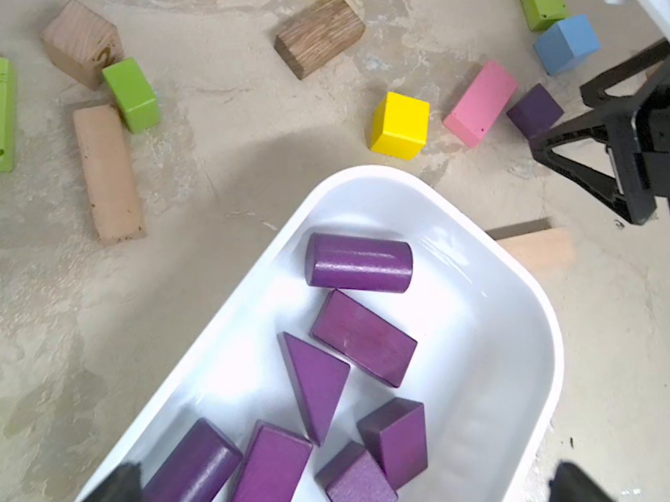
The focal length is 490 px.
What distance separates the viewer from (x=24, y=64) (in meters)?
0.288

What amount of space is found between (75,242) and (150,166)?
57mm

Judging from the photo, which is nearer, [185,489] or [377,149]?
[185,489]

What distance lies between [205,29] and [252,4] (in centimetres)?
3.8

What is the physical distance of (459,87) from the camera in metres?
0.353

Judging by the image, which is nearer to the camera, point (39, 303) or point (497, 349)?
point (39, 303)

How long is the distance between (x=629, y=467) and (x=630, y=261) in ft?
0.429

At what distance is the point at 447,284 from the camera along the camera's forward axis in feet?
1.027

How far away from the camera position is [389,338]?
0.290 meters

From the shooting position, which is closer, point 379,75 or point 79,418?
point 79,418

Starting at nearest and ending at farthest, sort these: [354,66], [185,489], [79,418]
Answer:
[185,489], [79,418], [354,66]

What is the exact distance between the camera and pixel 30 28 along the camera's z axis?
292 mm

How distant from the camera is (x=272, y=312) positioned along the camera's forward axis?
0.293 m

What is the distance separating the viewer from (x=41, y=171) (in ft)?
0.916

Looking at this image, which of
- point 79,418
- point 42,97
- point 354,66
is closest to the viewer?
point 79,418

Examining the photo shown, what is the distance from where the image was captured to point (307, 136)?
0.319 metres

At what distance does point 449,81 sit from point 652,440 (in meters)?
0.269

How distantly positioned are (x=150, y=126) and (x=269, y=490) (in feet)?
0.662

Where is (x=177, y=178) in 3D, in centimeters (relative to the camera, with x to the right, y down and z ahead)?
(-9.4, -4.2, 29.5)

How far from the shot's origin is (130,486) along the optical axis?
0.305ft

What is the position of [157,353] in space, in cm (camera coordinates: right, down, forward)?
(-9.6, 5.1, 27.6)

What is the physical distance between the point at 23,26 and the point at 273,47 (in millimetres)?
149

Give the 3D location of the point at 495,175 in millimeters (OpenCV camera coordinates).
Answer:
(115, -52, 346)
